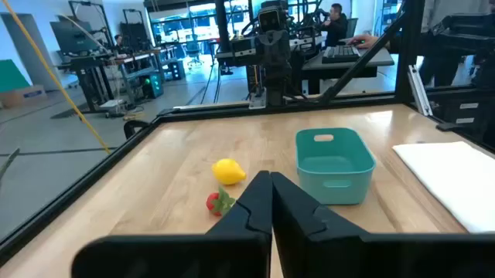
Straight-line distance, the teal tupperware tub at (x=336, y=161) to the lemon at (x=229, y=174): 19.4 centimetres.
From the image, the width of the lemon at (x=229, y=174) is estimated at 4.2 centimetres.
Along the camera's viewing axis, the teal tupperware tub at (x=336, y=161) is 45.0 centimetres out.
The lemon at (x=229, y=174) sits 41.0 centimetres from the camera.
